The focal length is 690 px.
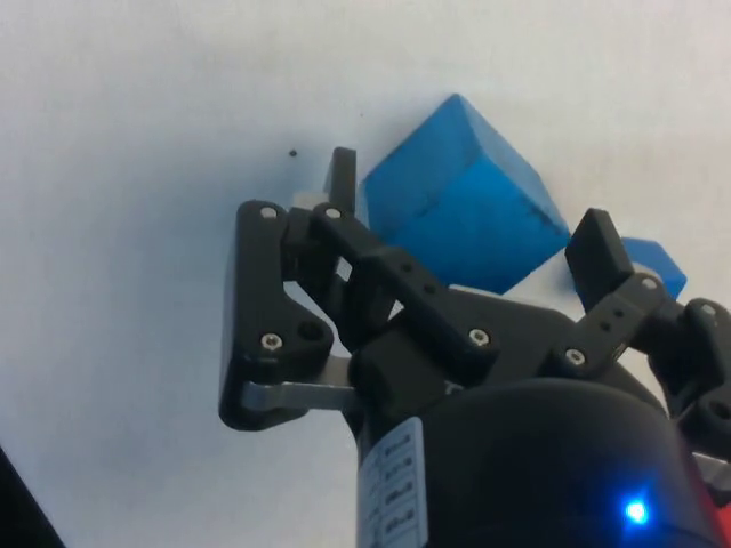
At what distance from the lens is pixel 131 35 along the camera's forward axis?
9.35 inches

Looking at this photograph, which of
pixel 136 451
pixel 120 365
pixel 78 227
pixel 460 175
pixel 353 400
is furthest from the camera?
pixel 136 451

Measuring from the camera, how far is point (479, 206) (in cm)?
22.4

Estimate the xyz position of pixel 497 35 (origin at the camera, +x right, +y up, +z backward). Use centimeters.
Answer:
(4.6, 8.8, -24.7)

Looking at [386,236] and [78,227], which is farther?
[78,227]

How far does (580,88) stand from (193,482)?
277 millimetres

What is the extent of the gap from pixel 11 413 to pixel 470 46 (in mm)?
270

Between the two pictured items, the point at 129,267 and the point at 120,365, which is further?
the point at 120,365

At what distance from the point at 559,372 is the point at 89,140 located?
199 mm

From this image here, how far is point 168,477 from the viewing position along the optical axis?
14.78 inches

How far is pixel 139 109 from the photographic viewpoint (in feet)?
0.829

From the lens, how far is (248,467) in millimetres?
376

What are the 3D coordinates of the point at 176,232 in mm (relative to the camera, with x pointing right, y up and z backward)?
(-78, 22, -284)

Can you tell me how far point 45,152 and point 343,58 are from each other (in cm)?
11.6

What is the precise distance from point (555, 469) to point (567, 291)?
0.223m

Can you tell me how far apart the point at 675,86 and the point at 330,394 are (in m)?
0.195

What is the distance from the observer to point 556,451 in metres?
0.109

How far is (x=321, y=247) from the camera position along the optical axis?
0.187 metres

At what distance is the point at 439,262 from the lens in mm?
235

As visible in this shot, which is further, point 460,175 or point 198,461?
point 198,461

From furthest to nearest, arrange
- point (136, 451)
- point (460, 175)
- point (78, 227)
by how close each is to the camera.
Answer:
point (136, 451) → point (78, 227) → point (460, 175)

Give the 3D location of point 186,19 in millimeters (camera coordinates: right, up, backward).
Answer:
(-61, 90, -236)

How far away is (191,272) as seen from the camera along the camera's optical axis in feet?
0.974
